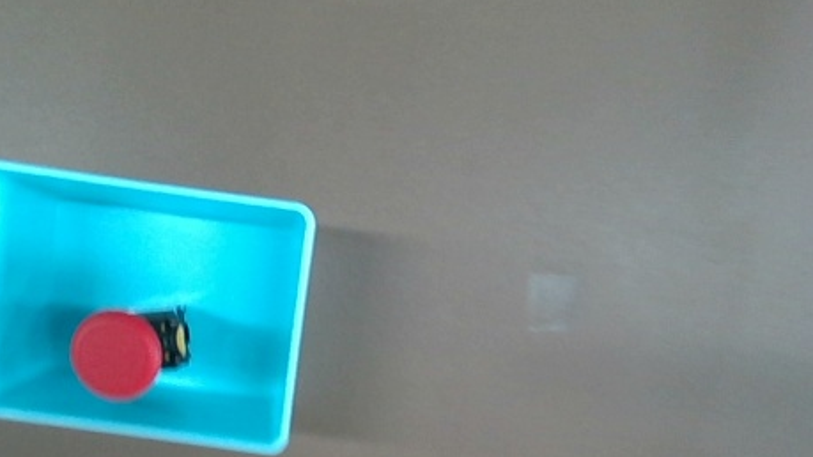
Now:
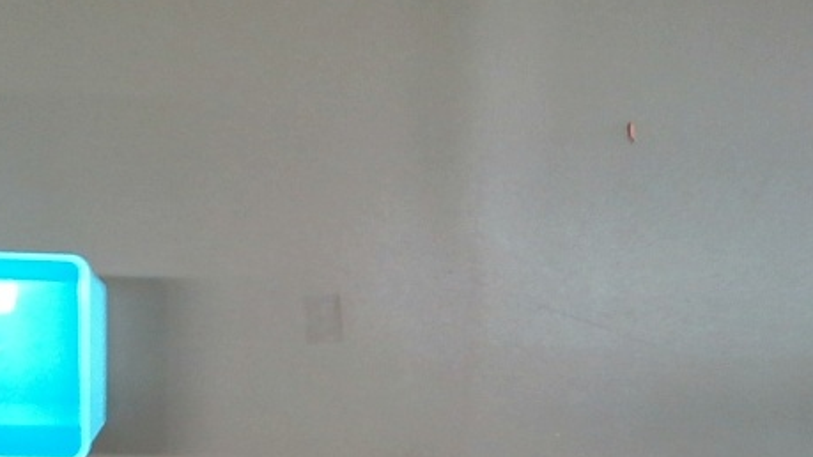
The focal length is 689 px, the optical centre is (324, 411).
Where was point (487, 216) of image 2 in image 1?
[771, 198]
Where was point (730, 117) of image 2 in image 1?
out of view
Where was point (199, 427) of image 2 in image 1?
[390, 411]
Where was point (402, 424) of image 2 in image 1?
[622, 433]
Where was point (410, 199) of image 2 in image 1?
[680, 167]
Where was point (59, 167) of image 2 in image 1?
[270, 88]
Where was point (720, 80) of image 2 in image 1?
out of view
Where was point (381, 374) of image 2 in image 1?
[608, 373]
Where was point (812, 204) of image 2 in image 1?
out of view
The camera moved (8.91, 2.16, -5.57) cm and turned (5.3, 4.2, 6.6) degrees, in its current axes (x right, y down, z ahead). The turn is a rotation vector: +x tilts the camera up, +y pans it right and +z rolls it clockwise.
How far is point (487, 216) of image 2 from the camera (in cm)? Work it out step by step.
Same point in image 1: (771, 198)
Lens distortion: small
Without the rotation = (771, 198) rotated by (-5.3, -4.2, -6.6) degrees = (670, 230)
Disparity in x = 670 - 487 = 183 px
Pixels from centre = 670 - 324 = 346 px
Depth = (focal length * move right - pixels from centre * move ahead) / disparity = (689 * 8.91 - 346 * (-5.57)) / 183 = (6138.99 - (-1927.22)) / 183 = 8066.21 / 183 = 44.1 cm
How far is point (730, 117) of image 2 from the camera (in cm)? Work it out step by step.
Same point in image 1: out of view, so can't triangulate
Depth by eye: about 43.9 cm
